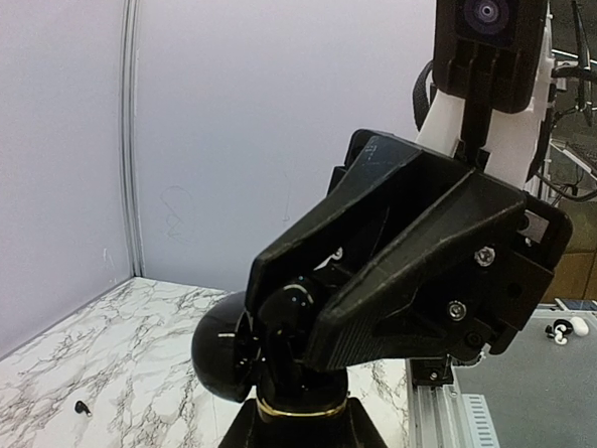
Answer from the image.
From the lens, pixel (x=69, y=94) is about 62 cm away.
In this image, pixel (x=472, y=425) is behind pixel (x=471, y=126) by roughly 26 cm.
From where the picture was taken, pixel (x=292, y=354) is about 7 cm away.
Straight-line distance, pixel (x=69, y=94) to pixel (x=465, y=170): 83 cm.
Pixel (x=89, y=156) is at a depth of 72 cm.
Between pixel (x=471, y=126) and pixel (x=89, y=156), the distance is 84 cm.
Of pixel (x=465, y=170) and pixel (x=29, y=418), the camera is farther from pixel (x=29, y=418).
